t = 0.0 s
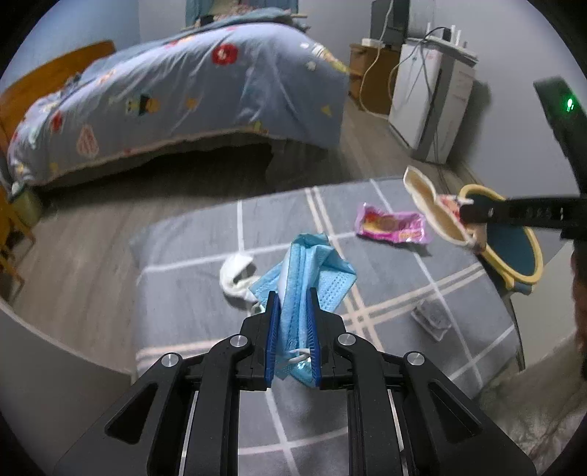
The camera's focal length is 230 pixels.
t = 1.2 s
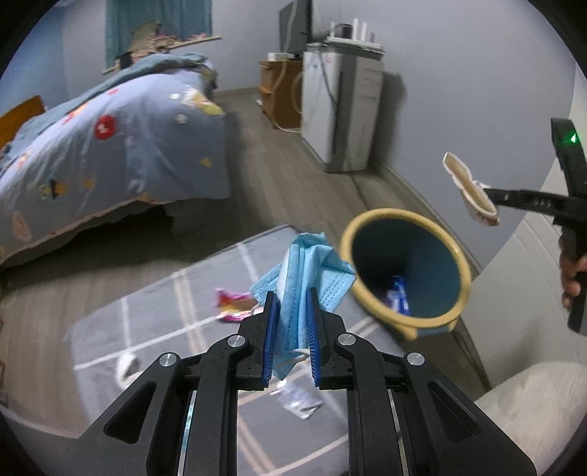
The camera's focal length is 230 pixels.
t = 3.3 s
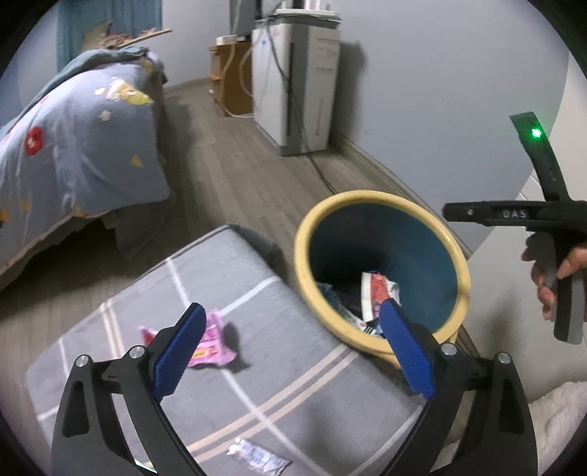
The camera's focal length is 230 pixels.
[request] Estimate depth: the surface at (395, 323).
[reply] 0.094 m
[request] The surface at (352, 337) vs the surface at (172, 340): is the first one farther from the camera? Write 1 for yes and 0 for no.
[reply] 1
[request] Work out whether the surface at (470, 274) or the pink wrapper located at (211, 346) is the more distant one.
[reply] the surface at (470, 274)
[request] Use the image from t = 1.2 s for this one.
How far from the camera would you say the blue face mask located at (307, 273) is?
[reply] 0.124 m
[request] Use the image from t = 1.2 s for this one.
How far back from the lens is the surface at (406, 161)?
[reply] 0.839 m
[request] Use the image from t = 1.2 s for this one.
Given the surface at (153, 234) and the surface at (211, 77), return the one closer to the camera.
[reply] the surface at (153, 234)
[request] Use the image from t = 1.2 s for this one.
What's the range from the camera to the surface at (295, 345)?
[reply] 0.105 m
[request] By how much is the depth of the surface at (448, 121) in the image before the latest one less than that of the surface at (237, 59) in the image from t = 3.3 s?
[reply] 0.398 m
